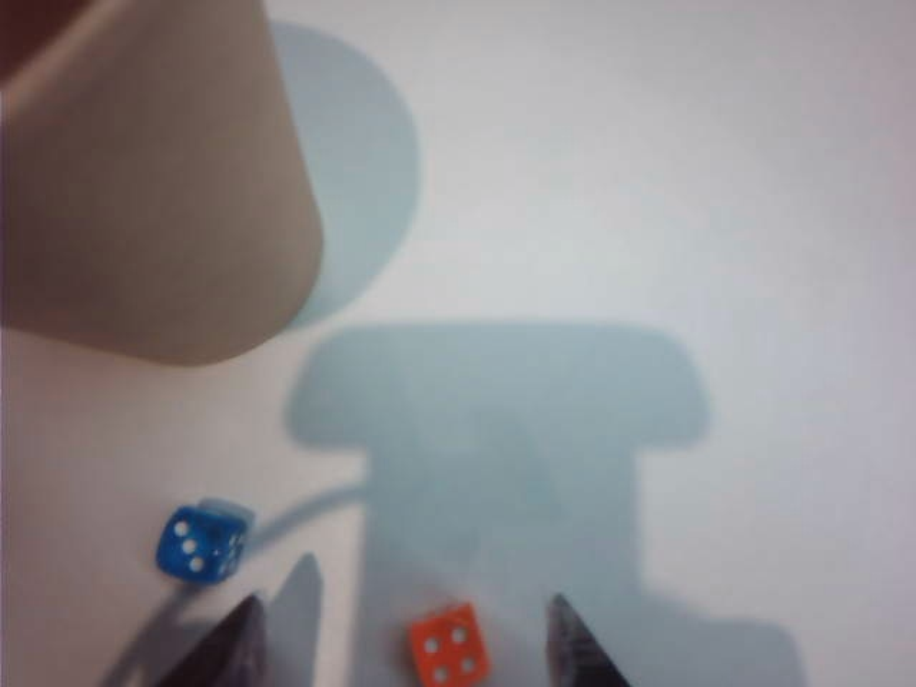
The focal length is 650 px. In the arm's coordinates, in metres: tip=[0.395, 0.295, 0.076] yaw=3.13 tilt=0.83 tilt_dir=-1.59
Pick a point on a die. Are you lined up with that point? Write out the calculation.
Die: at (448, 647)
Spot straight below the gripper: (421, 578)
Error right in the image: about 0.005 m
Error up in the image: about -0.010 m
Image right, in the arm's axes = (cos(yaw), sin(yaw)) = (cos(3.13), sin(3.13)) = (-1.000, 0.012)
Image up, in the arm's axes = (-sin(yaw), cos(yaw)) = (-0.012, -1.000)
Move = error right * image right + error up * image up = 0.005 * (-1.000, 0.012) + (-0.010) * (-0.012, -1.000) = (-0.005, 0.010) m
Goal = tip + move = (0.395, 0.295) + (-0.005, 0.010) = (0.390, 0.305) m
Length of the move = sqrt((-0.005)^2 + 0.010^2) = 0.011 m
Lined up (within 0.02 m)? 0.011 < 0.02, so yes
